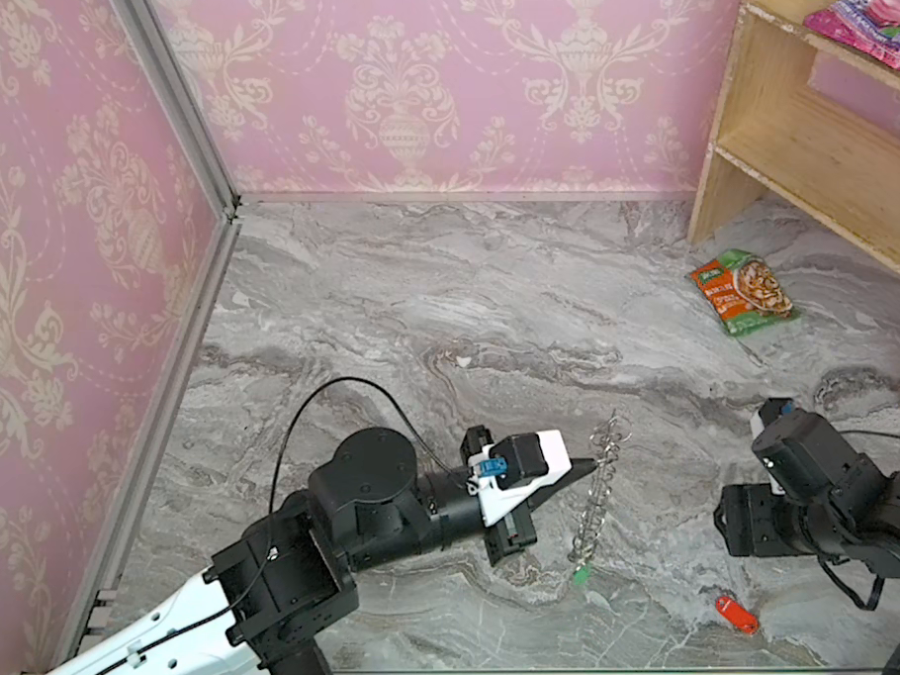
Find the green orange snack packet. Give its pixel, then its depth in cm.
(740, 289), 110.3 cm
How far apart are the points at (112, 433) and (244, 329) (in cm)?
21.3
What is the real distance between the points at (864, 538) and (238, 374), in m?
0.814
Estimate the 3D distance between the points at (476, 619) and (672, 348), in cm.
44.0
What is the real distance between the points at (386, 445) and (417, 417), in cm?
47.9
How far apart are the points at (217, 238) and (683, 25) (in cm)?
83.7
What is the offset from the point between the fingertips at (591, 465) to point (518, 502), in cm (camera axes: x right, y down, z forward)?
-5.9, 0.2, -9.3
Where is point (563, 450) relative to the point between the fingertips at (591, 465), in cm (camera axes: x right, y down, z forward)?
-2.8, -3.8, -10.1
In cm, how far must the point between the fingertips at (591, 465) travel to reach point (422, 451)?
17.8
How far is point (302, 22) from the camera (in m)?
1.029
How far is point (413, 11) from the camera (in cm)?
101.7
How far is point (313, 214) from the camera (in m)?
1.217
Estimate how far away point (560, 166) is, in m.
1.232
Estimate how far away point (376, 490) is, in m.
0.481
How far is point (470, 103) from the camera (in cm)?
112.8
